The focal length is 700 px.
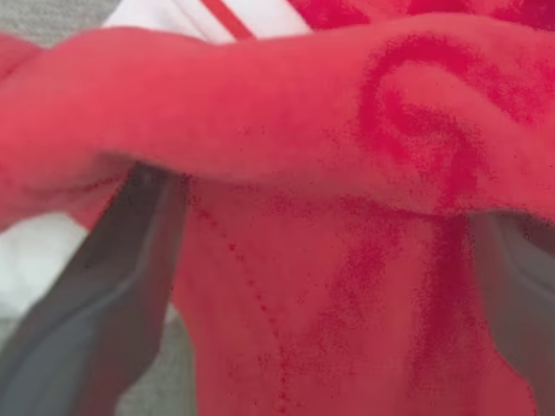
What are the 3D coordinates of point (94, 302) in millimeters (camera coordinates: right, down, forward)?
(-20, 10, 81)

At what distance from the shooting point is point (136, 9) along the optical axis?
15.8 cm

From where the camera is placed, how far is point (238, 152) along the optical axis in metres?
0.102

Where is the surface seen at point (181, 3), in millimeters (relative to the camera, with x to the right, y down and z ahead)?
(-22, -47, 157)

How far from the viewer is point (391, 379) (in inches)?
5.21

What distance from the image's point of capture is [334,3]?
0.508ft

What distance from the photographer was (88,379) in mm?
76

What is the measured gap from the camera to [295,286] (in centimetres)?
13.1

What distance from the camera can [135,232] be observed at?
0.300ft

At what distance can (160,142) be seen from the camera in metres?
0.102

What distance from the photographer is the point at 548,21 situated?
0.159 m
